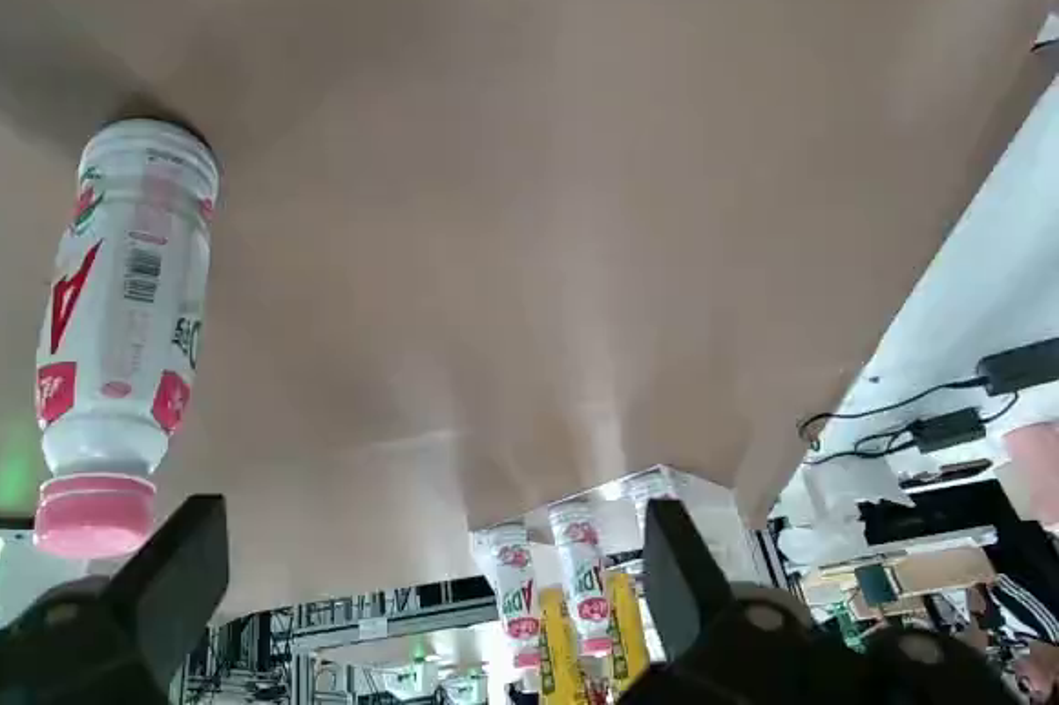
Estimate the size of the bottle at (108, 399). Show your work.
Real size ≈ 20.4 cm
Edge pixels: (82, 558), (156, 119)
Size in pixels = √((156 - 82)² + (558 - 119)²) = 445 px
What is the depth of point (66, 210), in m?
0.403
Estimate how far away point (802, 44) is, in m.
0.369
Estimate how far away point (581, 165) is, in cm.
42.7
